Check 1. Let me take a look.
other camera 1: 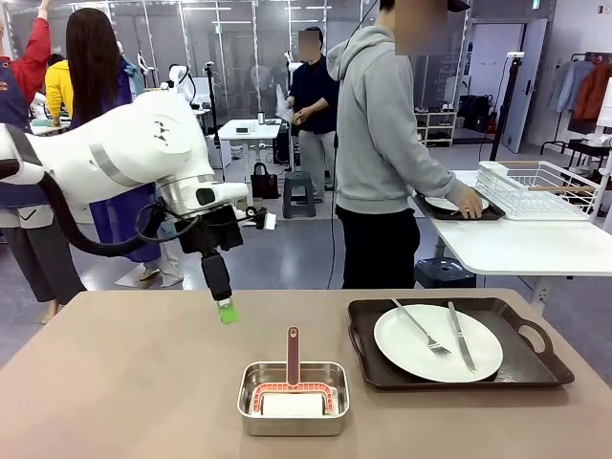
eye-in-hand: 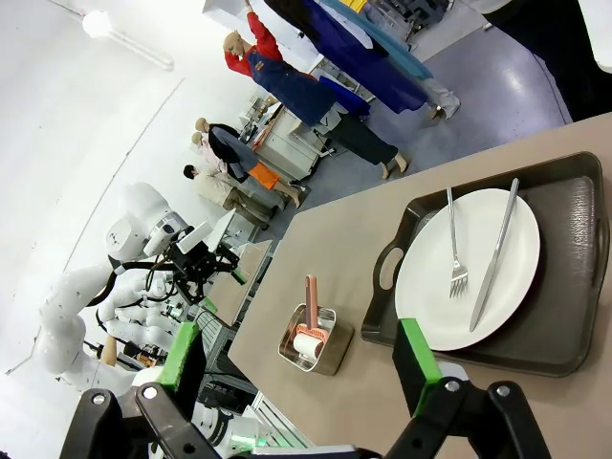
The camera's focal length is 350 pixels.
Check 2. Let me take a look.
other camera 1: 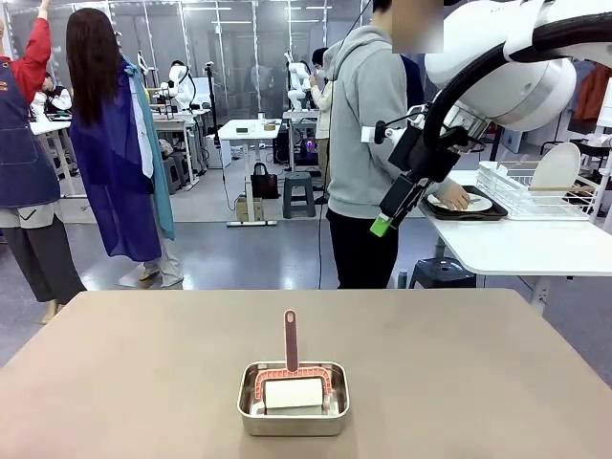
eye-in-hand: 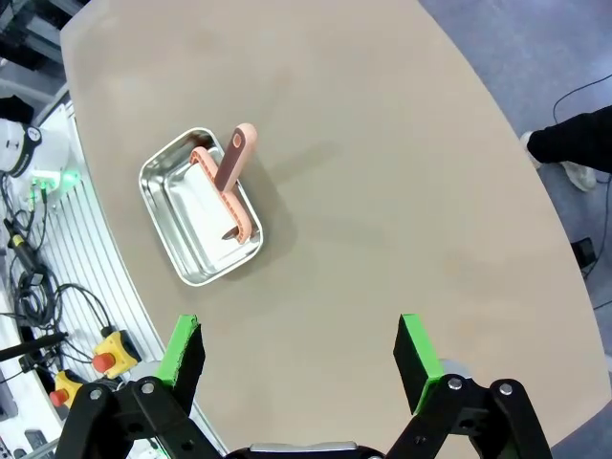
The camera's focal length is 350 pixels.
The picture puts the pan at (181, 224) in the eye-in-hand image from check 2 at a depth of 0.5 m.
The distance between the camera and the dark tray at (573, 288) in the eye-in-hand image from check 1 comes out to 0.3 m.
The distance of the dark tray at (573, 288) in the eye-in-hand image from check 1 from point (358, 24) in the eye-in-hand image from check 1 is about 2.2 m.
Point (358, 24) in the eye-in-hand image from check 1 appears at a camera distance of 2.0 m.
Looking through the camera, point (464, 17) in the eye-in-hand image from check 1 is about 2.8 m away.
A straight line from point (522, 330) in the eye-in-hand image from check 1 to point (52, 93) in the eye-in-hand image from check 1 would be 5.7 m long.
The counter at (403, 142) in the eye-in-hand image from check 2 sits 0.4 m from the camera.
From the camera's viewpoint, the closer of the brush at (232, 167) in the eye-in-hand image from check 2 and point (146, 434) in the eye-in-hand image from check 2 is point (146, 434) in the eye-in-hand image from check 2.
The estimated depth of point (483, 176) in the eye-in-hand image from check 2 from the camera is 0.4 m.
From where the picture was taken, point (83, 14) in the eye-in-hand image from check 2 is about 0.5 m away.
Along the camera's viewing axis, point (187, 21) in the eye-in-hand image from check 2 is 0.5 m out.
